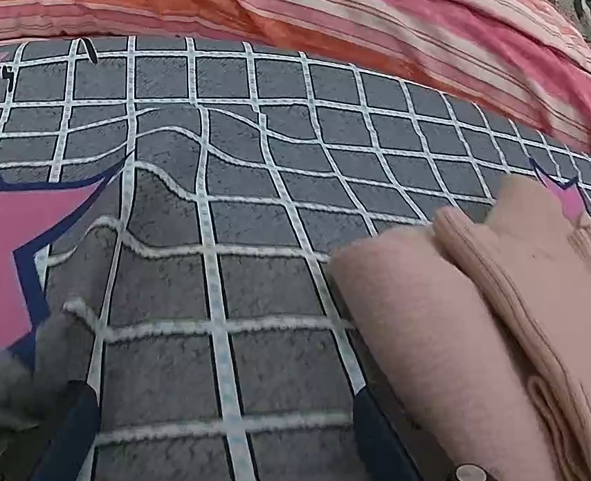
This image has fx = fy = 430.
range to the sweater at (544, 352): 11.5 cm
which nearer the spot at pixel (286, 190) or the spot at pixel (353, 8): the spot at pixel (286, 190)
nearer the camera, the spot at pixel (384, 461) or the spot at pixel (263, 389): the spot at pixel (384, 461)
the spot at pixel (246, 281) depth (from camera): 15.4 cm
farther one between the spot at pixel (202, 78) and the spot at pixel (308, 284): the spot at pixel (202, 78)
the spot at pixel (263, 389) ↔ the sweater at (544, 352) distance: 8.9 cm
